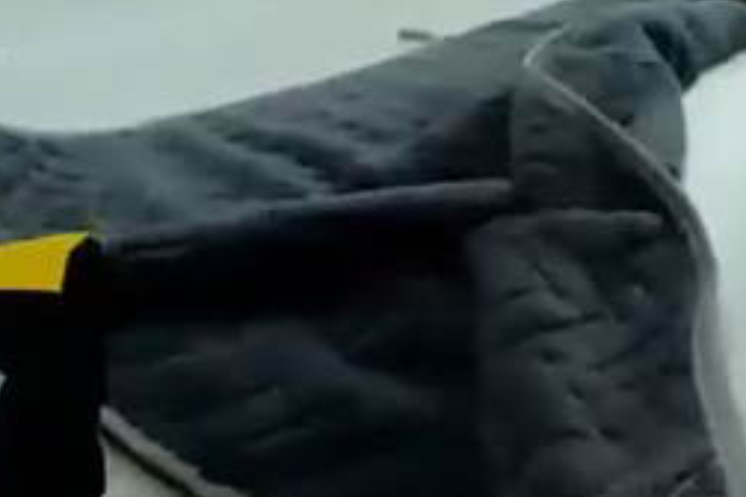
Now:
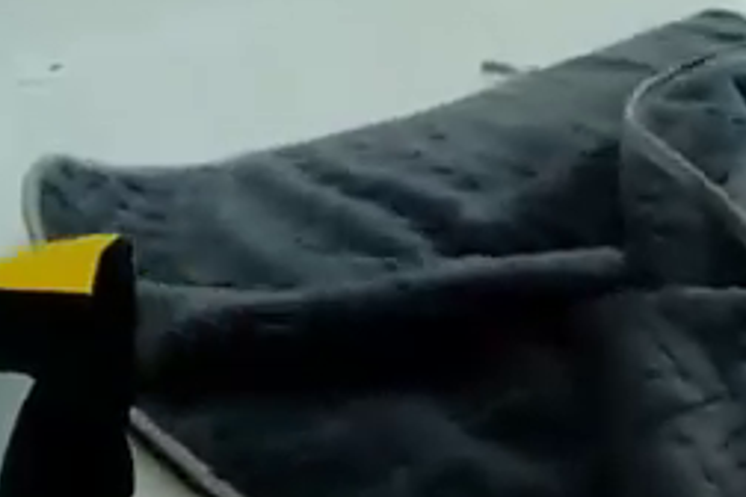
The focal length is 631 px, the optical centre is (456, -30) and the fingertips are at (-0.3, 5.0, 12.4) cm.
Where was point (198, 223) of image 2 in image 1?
[110, 181]
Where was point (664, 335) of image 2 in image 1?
[539, 255]
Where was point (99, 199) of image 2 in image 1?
[16, 161]
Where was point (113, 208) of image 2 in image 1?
[29, 170]
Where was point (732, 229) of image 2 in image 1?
[628, 161]
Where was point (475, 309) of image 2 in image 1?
[350, 237]
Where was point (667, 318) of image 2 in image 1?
[546, 239]
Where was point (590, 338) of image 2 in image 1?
[469, 263]
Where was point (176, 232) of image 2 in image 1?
[88, 189]
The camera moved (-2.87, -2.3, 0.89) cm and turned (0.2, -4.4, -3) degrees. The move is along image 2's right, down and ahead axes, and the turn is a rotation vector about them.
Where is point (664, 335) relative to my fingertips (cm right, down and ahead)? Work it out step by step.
In image 1: (539, 255)
Lens distortion: too large to triangulate
Estimated depth ≈ 15.5 cm
Right of the camera ≈ 6.1 cm
Down from the camera ≈ 10.7 cm
From the fingertips = (right, down, depth) − fingertips = (6.1, 10.7, 15.5) − (-0.3, 5.0, 12.4) = (6.4, 5.7, 3.1) cm
Between the fingers? no
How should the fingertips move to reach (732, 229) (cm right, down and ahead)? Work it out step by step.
In image 1: (628, 161)
Lens distortion: too large to triangulate
Estimated depth ≈ 19.2 cm
Right of the camera ≈ 9.7 cm
Down from the camera ≈ 9.1 cm
From the fingertips = (right, down, depth) − fingertips = (9.7, 9.1, 19.2) − (-0.3, 5.0, 12.4) = (10.0, 4.1, 6.8) cm
Between the fingers? no
